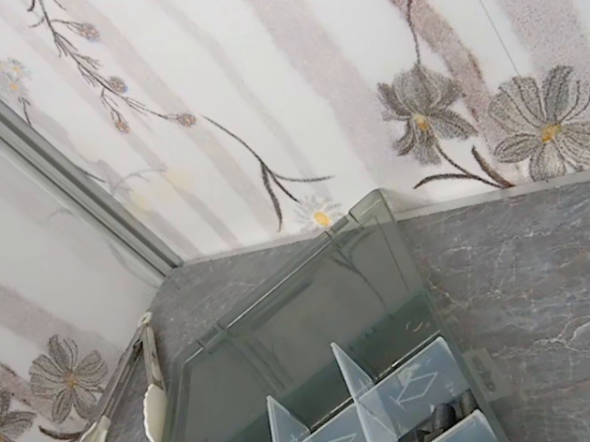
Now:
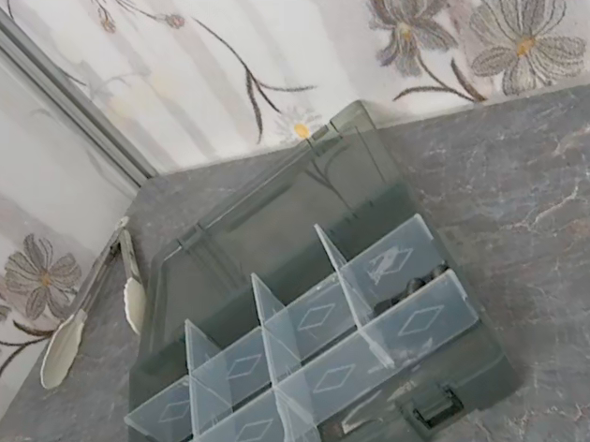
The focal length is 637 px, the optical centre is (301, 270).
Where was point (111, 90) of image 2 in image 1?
[130, 185]
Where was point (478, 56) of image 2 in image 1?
[500, 143]
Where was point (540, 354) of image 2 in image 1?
out of view
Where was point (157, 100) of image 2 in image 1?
[175, 193]
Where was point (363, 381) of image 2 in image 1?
out of view
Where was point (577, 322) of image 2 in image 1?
out of view
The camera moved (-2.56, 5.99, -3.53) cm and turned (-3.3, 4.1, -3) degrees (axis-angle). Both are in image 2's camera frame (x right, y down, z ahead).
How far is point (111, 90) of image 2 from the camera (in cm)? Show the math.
Match in image 1: (130, 185)
Lens distortion: small, but non-square pixels can throw off triangulation
Depth ≈ 86.1 cm
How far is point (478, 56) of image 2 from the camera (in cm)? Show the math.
Match in image 1: (500, 143)
Lens distortion: small, but non-square pixels can throw off triangulation
Depth ≈ 60.0 cm
